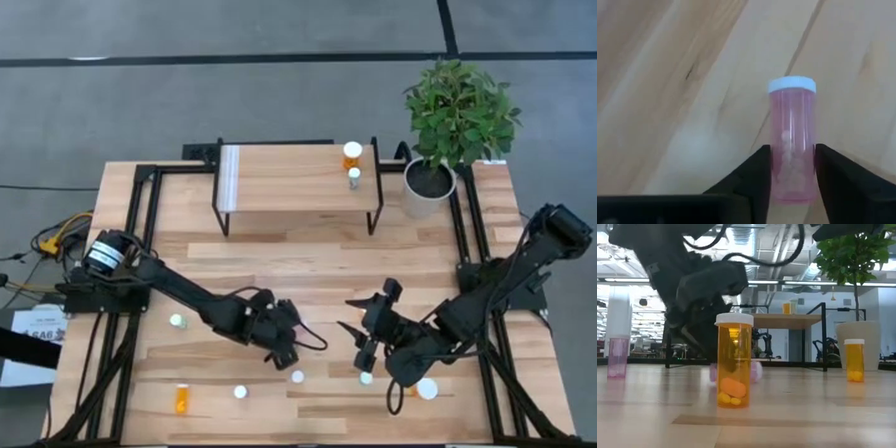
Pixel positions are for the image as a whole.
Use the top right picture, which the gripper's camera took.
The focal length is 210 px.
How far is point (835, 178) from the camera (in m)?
0.078
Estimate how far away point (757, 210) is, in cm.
6.7
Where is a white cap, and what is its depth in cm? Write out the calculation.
Pixel: (791, 85)
Opposite edges: (768, 85), (815, 84)
Size in the image = sqrt((815 - 768)^2 + (85 - 84)^2) = 47 px
True size: about 2.5 cm
Depth = focal length * true size / size in the image = 210 * 2.5 / 47 = 11.2 cm
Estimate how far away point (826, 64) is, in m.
0.134
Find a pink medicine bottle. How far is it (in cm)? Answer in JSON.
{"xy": [791, 134], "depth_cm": 10.5}
